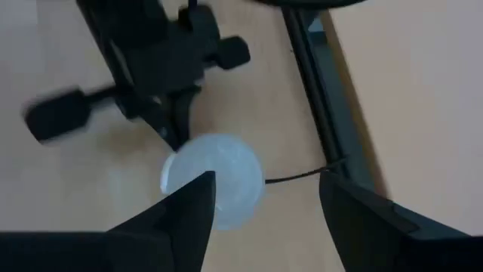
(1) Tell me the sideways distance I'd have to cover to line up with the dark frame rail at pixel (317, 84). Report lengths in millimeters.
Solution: From here, 82 mm right.
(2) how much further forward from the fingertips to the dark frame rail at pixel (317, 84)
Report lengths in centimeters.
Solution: 21.5 cm along the approach axis.
